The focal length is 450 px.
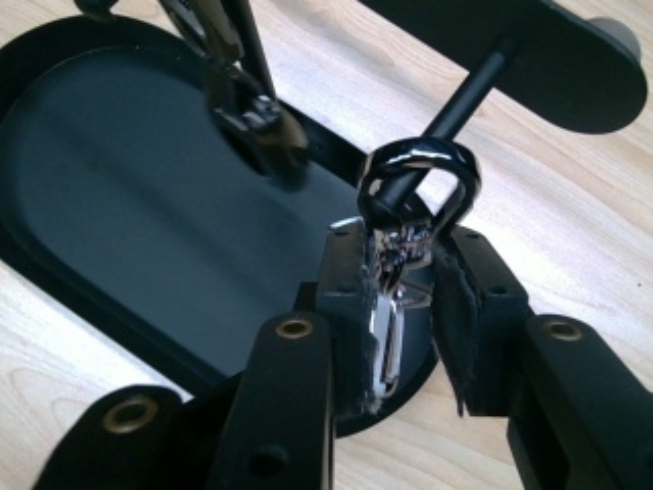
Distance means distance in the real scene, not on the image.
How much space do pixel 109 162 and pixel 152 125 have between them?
34mm

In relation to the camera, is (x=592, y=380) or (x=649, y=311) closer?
(x=592, y=380)

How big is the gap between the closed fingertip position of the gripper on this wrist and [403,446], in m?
0.173

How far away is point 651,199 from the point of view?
0.264 meters

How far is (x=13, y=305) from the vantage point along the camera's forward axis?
0.270 m

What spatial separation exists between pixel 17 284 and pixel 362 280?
0.265 metres

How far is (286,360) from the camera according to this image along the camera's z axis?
0.215 feet

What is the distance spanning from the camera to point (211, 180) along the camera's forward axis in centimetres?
27.5

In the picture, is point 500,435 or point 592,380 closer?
point 592,380

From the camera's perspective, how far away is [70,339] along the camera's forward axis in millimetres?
265

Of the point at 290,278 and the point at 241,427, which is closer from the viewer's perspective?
the point at 241,427

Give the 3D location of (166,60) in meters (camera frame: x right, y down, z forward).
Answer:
(-0.099, -0.116, 0.287)

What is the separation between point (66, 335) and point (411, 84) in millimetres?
256

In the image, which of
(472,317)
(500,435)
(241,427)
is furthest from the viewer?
(500,435)

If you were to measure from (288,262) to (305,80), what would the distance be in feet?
0.388

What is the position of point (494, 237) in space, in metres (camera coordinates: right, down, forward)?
(0.104, -0.004, 0.264)

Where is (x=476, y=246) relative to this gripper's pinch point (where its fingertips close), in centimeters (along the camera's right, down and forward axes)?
(1.3, -0.6, -1.9)

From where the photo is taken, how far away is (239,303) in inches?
10.32

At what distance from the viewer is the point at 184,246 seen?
0.884 ft

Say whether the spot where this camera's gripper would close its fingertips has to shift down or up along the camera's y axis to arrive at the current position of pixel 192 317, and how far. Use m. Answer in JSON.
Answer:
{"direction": "down", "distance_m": 0.035}

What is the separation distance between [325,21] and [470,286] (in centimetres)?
26.6

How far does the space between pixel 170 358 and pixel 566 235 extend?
0.245m

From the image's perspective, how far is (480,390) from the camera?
0.257ft

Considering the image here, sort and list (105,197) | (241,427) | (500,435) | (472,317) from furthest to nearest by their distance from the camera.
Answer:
(105,197) > (500,435) > (472,317) > (241,427)

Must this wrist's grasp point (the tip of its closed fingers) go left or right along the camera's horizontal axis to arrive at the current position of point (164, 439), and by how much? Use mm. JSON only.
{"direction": "left", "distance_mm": 39}

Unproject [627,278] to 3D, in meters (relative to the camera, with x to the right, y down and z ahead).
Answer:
(0.185, 0.021, 0.256)

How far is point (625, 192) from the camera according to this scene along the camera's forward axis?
265 mm
